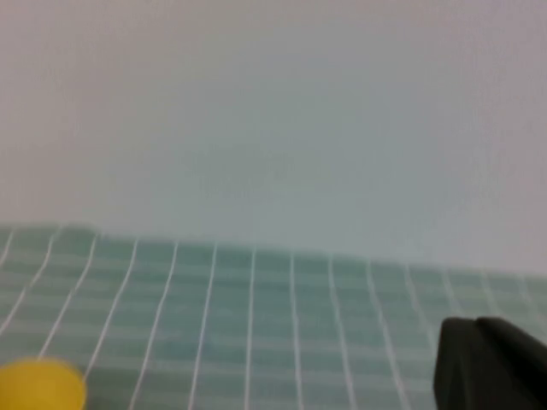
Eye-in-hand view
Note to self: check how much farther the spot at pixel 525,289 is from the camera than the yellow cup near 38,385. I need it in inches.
Approx. 10.7 inches
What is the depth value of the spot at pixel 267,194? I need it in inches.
Approx. 24.2 inches
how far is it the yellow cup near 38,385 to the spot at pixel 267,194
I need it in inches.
Approx. 12.9 inches
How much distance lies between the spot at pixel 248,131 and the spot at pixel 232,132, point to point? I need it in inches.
Approx. 0.7 inches
